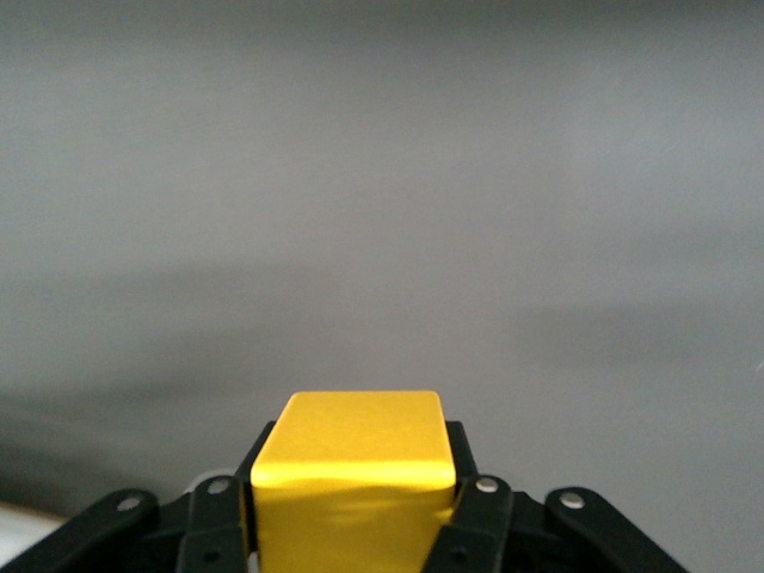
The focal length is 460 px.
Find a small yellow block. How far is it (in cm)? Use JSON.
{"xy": [353, 476], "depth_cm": 11.2}
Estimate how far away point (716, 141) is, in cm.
38.7
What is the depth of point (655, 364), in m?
0.446
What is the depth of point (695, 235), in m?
0.409
